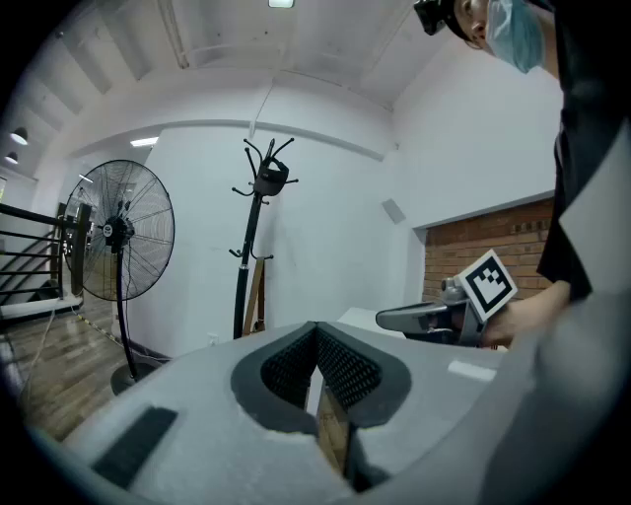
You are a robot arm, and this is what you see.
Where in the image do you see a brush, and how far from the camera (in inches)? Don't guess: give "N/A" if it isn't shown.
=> N/A
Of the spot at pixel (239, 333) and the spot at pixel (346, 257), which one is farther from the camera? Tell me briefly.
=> I think the spot at pixel (346, 257).
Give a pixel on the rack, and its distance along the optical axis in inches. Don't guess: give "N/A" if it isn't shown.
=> (247, 247), 27.5 inches
